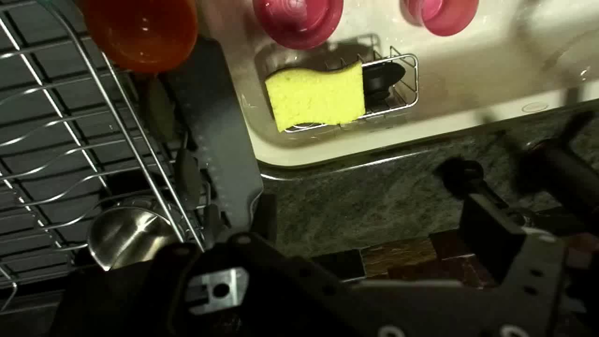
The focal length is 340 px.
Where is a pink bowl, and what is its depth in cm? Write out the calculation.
Location: (298, 21)
Endpoints: (261, 24), (337, 24)
Apparent size = 337 - 261 = 76 px
Actual size ≈ 11.3 cm
Depth = focal length * actual size / apparent size = 340 * 11.3 / 76 = 50.6 cm
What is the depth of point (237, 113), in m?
0.347
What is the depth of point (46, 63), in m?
0.302
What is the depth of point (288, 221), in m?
0.453
